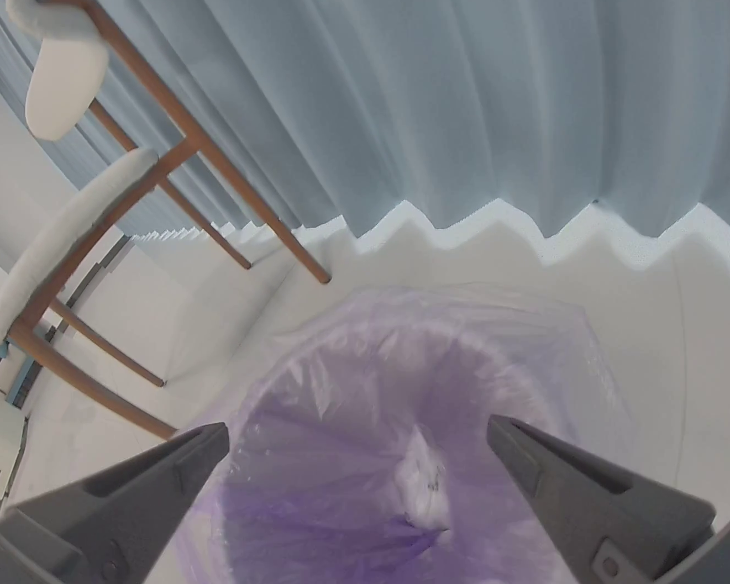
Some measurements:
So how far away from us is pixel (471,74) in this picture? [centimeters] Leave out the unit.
33.6
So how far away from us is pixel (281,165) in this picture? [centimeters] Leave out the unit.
60.9
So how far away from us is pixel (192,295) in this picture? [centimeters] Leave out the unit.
91.2
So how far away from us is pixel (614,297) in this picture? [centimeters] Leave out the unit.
32.3
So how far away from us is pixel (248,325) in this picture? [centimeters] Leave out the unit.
66.8
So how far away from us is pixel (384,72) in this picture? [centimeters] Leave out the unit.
33.2
